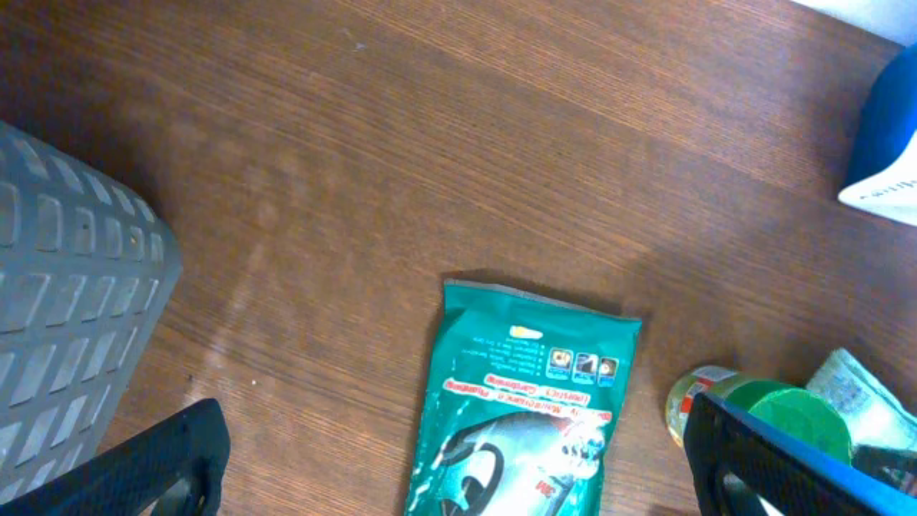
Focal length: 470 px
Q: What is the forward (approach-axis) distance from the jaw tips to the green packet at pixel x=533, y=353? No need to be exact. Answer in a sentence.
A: The forward offset of the green packet from the gripper's fingertips along the gripper's pointing direction is 18 centimeters.
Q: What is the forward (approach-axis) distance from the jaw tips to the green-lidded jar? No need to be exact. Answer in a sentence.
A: The forward offset of the green-lidded jar from the gripper's fingertips along the gripper's pointing direction is 12 centimeters.
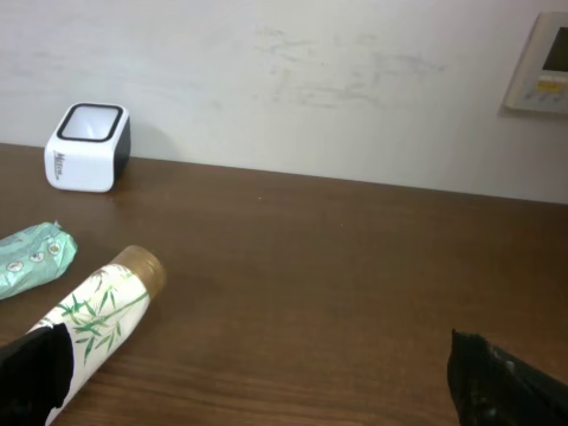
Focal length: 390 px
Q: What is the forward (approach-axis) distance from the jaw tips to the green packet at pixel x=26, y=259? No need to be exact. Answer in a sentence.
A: The forward offset of the green packet from the gripper's fingertips along the gripper's pointing direction is 21 centimeters.
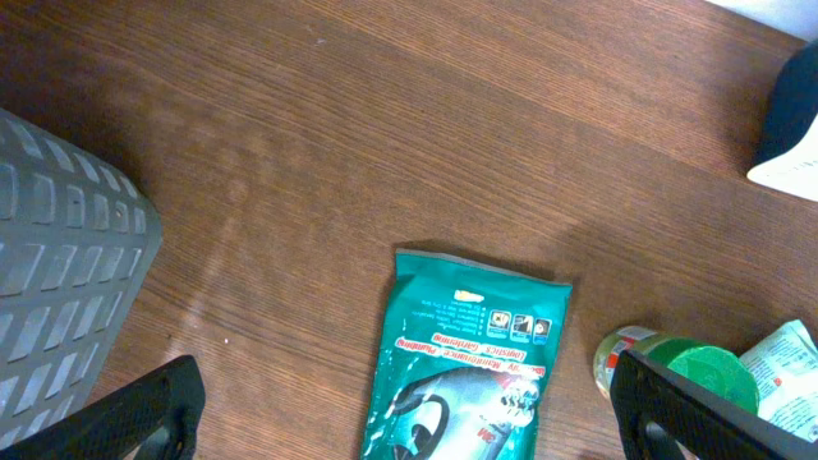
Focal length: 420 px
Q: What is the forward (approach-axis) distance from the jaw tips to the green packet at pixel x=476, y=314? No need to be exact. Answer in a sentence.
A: The forward offset of the green packet at pixel x=476, y=314 from the gripper's fingertips along the gripper's pointing direction is 18 centimeters.
